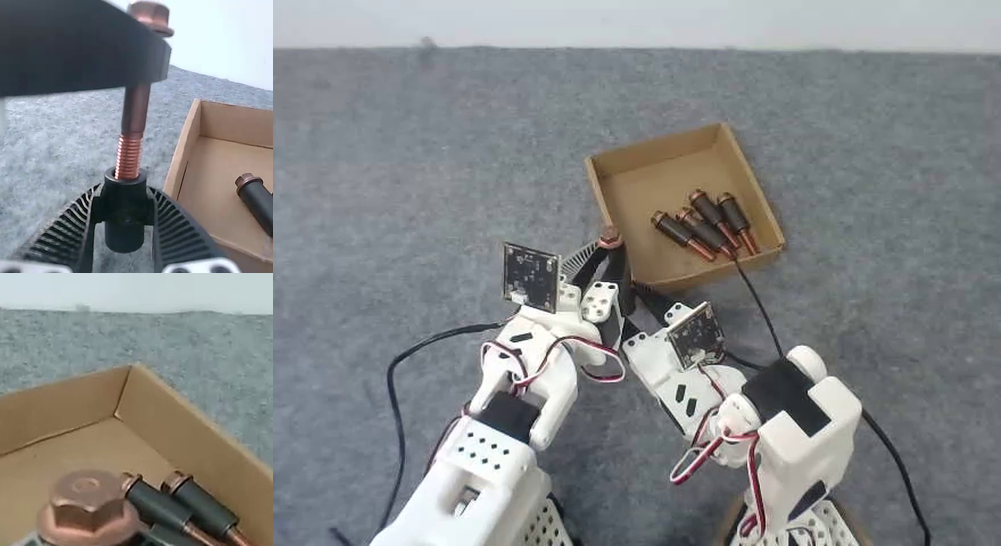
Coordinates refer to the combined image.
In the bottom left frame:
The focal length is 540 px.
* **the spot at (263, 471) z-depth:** 287 millimetres
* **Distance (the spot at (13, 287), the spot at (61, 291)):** 42 millimetres
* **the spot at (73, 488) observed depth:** 113 millimetres
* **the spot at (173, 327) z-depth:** 541 millimetres
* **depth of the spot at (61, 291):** 477 millimetres
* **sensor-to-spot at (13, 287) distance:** 457 millimetres
